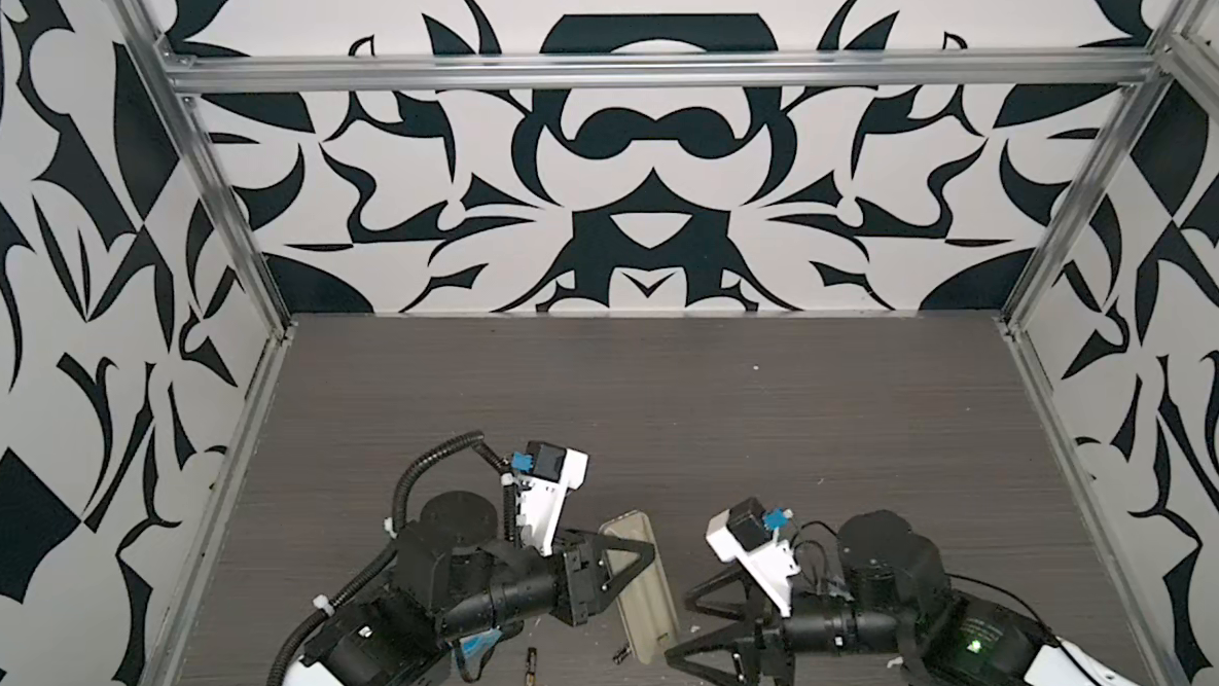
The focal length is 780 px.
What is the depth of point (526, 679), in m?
0.870
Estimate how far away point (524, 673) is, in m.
0.875
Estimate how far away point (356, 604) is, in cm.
58.3
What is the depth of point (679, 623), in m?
0.709
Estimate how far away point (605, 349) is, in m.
1.257
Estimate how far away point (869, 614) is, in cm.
61.2
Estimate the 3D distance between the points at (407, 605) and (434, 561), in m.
0.070
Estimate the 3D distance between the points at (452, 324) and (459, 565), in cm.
73.7
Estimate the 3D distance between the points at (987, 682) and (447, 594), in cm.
38.3
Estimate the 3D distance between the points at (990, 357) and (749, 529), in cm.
79.6
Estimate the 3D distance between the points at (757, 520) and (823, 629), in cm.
10.2
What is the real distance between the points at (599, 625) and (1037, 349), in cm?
84.6
